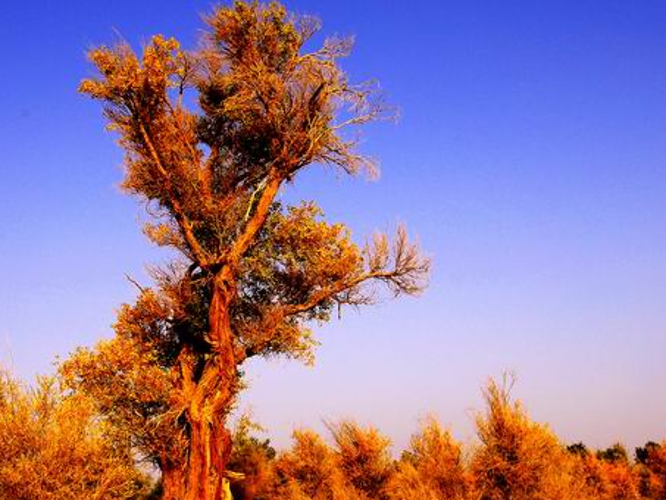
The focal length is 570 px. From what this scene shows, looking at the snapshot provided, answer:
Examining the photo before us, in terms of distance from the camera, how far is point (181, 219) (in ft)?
50.6

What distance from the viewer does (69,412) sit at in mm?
8753

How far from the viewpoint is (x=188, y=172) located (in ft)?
52.7

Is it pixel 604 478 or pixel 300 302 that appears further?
pixel 604 478

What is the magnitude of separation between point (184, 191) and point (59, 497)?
9299 mm

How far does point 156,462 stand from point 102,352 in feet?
10.6

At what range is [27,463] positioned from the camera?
26.5 ft

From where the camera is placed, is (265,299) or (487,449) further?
(265,299)

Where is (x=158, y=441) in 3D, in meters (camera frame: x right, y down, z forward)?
(-4.34, 4.76, 14.23)

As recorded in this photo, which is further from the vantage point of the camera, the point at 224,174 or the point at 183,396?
the point at 224,174

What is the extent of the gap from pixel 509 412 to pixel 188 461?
7993 millimetres

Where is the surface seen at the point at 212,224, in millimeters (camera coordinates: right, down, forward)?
(-3321, -708, 15932)

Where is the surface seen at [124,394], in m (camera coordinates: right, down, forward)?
(-5.48, 3.80, 15.11)

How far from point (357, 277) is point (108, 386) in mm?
7340

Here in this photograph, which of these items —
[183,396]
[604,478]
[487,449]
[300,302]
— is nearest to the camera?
[487,449]

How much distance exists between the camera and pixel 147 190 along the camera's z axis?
1645cm

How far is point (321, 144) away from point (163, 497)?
10.2m

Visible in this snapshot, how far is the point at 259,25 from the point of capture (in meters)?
16.6

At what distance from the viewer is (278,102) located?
1629 cm

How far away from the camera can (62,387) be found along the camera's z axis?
9.12m

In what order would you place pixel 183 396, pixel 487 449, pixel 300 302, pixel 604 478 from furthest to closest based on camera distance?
pixel 604 478, pixel 300 302, pixel 183 396, pixel 487 449

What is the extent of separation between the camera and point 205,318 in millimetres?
15934

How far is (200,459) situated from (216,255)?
519 centimetres
